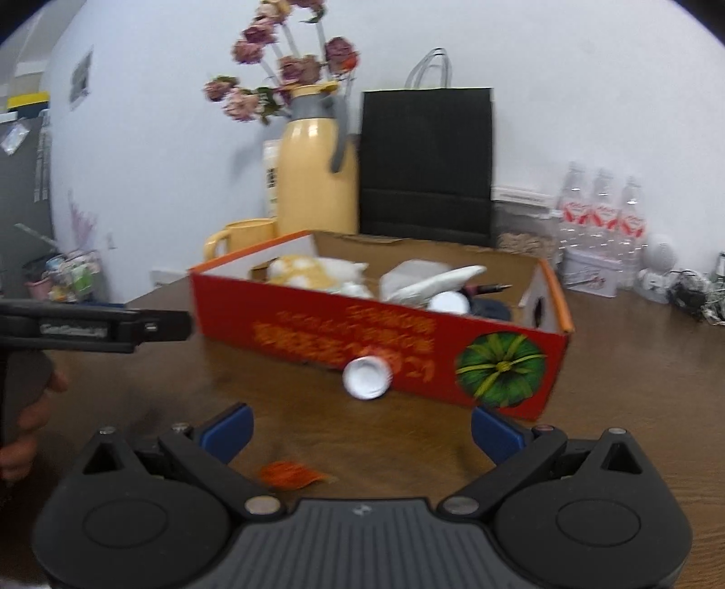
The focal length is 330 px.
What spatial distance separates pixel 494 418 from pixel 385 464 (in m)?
0.092

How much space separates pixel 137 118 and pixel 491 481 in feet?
4.948

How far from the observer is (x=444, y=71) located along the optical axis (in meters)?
0.528

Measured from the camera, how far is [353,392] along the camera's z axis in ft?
0.776

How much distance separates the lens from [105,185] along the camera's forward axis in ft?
3.740

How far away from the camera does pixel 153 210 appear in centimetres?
103.3

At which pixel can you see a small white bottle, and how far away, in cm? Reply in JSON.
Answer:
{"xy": [367, 376], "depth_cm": 23.7}

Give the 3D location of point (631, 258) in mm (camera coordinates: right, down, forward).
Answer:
(507, -130, 478)

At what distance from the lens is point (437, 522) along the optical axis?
0.051m

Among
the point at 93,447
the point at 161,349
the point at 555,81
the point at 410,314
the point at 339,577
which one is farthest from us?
the point at 555,81

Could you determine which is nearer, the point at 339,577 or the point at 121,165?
the point at 339,577

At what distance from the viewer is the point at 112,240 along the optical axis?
124.3 centimetres

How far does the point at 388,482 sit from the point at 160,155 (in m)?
1.265

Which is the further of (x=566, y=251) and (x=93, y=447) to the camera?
(x=566, y=251)

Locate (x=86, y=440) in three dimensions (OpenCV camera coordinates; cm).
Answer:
(-20.2, 8.3, 17.3)

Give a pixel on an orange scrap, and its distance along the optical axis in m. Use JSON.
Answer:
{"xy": [292, 474], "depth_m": 0.166}

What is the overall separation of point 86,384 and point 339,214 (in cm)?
42.6

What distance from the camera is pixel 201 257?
1012 mm

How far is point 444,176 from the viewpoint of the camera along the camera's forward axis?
1.735 ft
